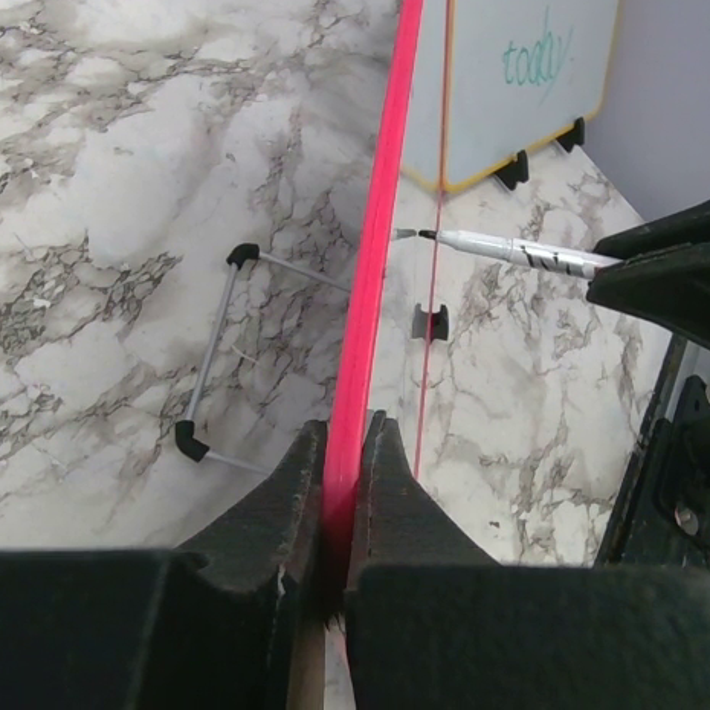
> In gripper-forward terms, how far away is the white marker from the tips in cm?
about 11.0 centimetres
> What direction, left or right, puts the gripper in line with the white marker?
right
